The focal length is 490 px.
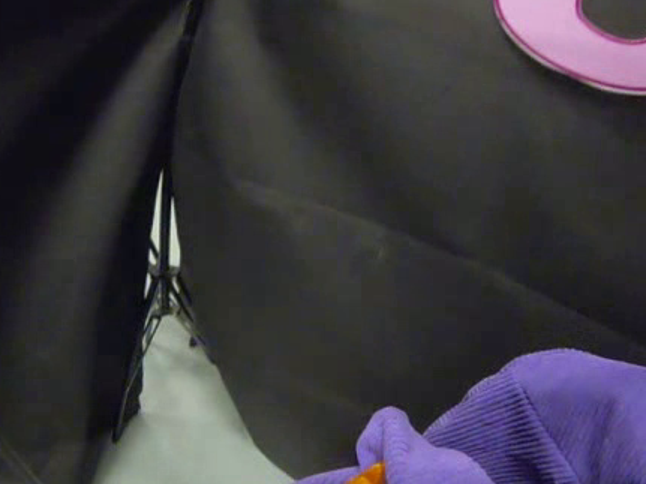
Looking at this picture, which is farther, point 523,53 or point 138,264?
point 138,264

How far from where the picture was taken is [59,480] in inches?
24.67

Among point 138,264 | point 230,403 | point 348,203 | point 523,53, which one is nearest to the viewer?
point 523,53

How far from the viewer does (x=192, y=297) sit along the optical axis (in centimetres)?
81.0

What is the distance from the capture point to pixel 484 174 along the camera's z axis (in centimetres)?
52.9

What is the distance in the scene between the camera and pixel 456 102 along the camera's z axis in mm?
507

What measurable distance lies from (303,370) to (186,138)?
44.8 cm

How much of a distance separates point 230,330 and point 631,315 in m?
0.620

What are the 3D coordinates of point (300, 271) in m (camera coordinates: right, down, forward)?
(-0.032, 0.048, 0.675)

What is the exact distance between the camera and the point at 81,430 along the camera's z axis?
678 millimetres

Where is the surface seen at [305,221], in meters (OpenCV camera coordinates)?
(-0.025, -0.032, 0.639)

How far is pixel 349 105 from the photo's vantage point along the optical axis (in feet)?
1.831

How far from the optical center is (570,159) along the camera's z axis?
0.478 m

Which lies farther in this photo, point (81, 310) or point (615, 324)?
point (81, 310)

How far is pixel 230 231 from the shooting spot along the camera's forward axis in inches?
27.45

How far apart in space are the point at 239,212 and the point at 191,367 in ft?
1.570

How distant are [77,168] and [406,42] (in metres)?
0.436

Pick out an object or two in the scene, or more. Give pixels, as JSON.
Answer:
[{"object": "purple knitted garment", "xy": [621, 457]}]
